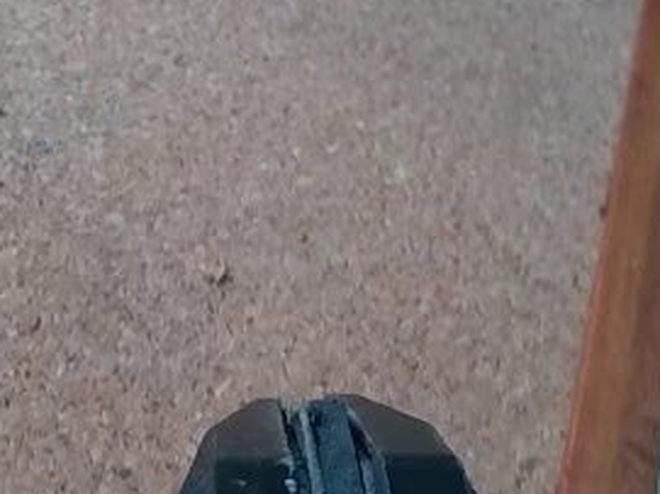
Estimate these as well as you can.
**Question:** From the camera's viewpoint, is the spot at [617, 40] closer in than the spot at [120, 322]?
**Answer:** No.

**Question:** From the camera's viewpoint, is the spot at [434, 59] closer in than the spot at [225, 475]?
**Answer:** No.

**Question:** From the camera's viewpoint, is the spot at [205, 478] closer in than the spot at [546, 166]?
**Answer:** Yes.

**Question:** How far is the spot at [266, 232] from where the picture was taken? In centimetres, please. Just the number.
**Answer:** 20.4

**Question:** Give an estimate of the distance between the spot at [225, 475] and the spot at [266, 232]. In centimetres, please. Just the number.
**Answer:** 13.3

**Question:** How far apart, point to point, are the spot at [546, 166] and the spot at [120, 322]? In centimetres, please. Just the number.
**Answer:** 11.8

**Question:** In the actual world, the spot at [205, 478] is how far from the spot at [617, 40]? In centimetres, please. Just the number.
**Answer:** 25.0

